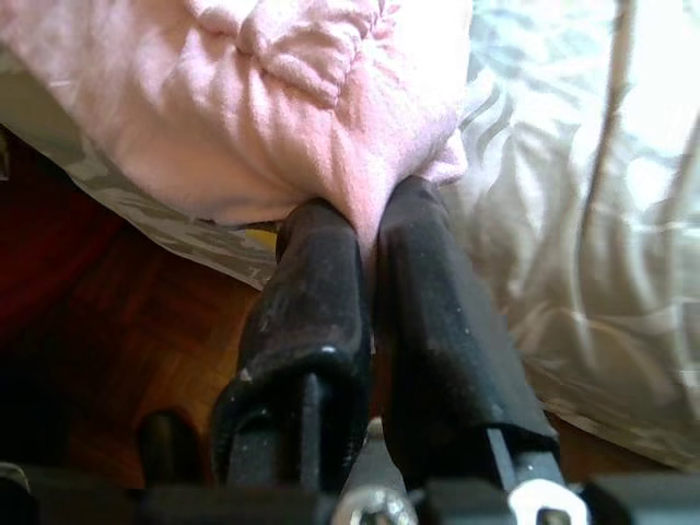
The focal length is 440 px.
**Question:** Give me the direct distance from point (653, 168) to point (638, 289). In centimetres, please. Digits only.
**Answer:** 6.6

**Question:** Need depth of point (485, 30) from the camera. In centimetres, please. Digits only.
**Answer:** 25.5

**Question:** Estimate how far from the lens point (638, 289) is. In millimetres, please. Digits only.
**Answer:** 232

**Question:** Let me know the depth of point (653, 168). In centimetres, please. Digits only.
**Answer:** 23.5

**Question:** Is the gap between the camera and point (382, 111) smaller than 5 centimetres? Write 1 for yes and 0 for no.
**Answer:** 0

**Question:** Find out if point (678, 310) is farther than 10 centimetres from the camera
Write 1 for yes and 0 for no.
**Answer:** 1

